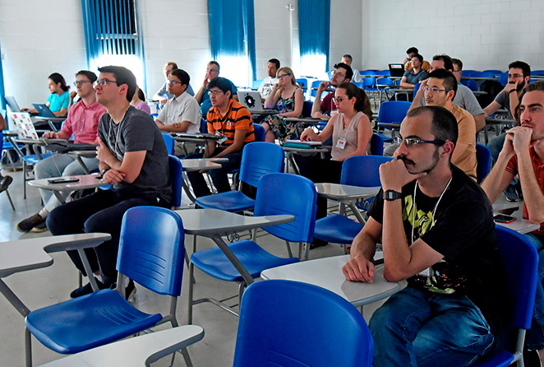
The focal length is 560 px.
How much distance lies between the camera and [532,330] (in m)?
1.96

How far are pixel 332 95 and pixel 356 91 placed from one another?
8.20 ft

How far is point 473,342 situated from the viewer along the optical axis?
5.18 ft

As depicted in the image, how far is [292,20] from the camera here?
41.1 feet

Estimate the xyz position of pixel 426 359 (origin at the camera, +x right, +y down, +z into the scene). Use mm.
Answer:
(428, 487, 1532)

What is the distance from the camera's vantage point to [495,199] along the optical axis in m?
2.43

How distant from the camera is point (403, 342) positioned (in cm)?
152

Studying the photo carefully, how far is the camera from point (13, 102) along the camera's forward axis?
8616 millimetres

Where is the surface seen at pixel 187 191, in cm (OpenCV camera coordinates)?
(-66, 6, 452)

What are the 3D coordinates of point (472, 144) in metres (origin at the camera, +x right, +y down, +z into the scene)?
(1.28, -0.25, 3.46)

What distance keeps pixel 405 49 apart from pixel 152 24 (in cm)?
605

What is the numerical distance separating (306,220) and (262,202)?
384mm

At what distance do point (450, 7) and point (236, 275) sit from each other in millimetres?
11217

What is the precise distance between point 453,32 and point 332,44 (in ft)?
9.82

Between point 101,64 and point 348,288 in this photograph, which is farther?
point 101,64

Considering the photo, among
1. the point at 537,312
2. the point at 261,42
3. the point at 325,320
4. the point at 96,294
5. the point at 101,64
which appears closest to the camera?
the point at 325,320

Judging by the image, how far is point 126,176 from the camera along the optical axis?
321 cm

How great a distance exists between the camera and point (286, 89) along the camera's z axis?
6773 millimetres

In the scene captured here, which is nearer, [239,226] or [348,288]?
[348,288]

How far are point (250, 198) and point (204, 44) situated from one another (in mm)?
7821

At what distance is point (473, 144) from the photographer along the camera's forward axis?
11.4 ft

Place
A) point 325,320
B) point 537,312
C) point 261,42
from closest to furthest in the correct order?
point 325,320
point 537,312
point 261,42

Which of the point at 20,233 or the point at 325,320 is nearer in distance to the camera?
the point at 325,320
